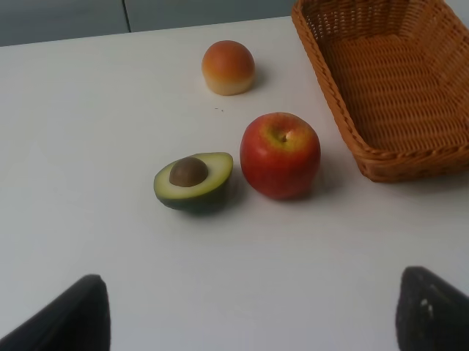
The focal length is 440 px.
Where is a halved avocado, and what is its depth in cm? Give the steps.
Location: (193, 186)
Opposite edges: (154, 182), (227, 182)
Size in the image = 227 - 154 = 73 px
Physical size ~ 7.3 cm
Depth = focal length * physical size / size in the image = 440 * 7.3 / 73 = 44.0 cm
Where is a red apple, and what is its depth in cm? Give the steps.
Location: (281, 149)
Opposite edges: (280, 112), (280, 199)
Size in the image = 199 - 112 = 87 px
Physical size ~ 8.7 cm
Depth = focal length * physical size / size in the image = 440 * 8.7 / 87 = 44.0 cm
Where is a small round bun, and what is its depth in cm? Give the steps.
Location: (229, 67)
Opposite edges: (228, 41), (228, 94)
Size in the image = 94 - 41 = 53 px
Physical size ~ 6.5 cm
Depth = focal length * physical size / size in the image = 440 * 6.5 / 53 = 54.0 cm
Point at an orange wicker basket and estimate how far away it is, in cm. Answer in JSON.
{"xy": [390, 58], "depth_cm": 59.5}
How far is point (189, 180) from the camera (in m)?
0.435
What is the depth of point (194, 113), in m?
0.549
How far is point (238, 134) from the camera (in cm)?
52.6
